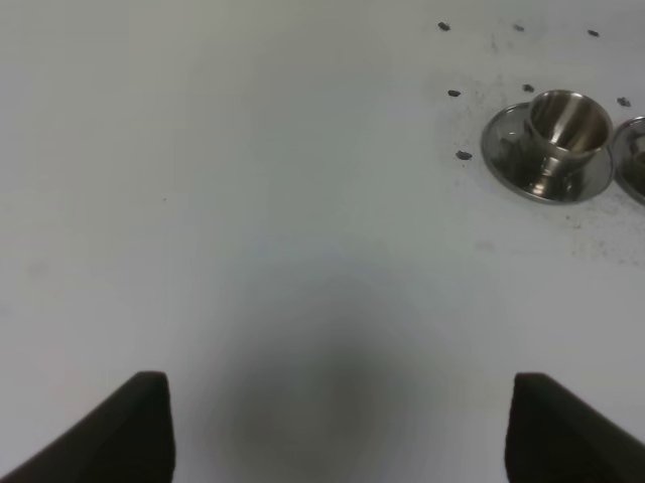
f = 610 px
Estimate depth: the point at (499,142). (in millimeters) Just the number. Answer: 435
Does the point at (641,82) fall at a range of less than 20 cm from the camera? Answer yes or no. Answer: No.
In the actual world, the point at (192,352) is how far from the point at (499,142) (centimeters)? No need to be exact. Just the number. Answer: 25
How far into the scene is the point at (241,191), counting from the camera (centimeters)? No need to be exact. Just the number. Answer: 40
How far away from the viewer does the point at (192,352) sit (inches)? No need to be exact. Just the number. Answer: 14
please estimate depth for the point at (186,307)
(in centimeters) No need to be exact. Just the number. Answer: 36
